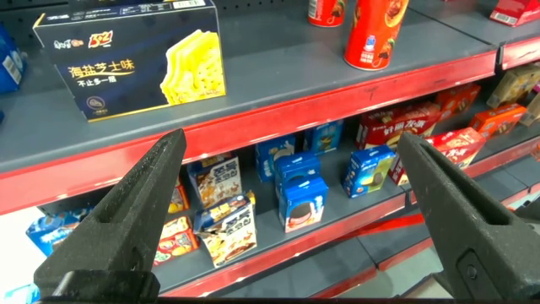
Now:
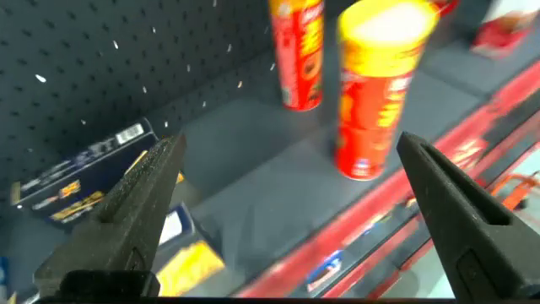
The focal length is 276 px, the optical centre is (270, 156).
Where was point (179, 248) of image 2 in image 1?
[195, 25]
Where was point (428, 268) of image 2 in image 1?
[403, 277]
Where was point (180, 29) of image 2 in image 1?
out of view
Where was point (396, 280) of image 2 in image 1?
[371, 278]
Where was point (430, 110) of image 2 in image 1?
[440, 45]
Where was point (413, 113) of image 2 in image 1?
[424, 44]
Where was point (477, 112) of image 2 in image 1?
[483, 54]
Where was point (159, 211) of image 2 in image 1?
on the gripper
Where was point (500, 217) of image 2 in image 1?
on the gripper
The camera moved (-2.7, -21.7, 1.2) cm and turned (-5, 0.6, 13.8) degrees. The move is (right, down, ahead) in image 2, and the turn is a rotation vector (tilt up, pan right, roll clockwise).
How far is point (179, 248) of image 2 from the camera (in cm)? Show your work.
Match in image 1: (195, 25)
Lens distortion: small
Corrected for the turn = (195, 25) rotated by (5, -0.6, -13.8) degrees = (155, 17)
Disparity in y = 17 - 248 = -231 px
Pixels from centre = 17 - 156 = -139 px
Depth = (focal length * move down - pixels from centre * move ahead) / disparity = (276 * (-21.7) - (-139) * 1.2) / (-231) = (-5989.2 - (-166.8)) / (-231) = -5822.4 / (-231) = 25.2 cm
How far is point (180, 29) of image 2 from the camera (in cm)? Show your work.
Match in image 1: out of view, so can't triangulate
Depth ≈ 38.5 cm
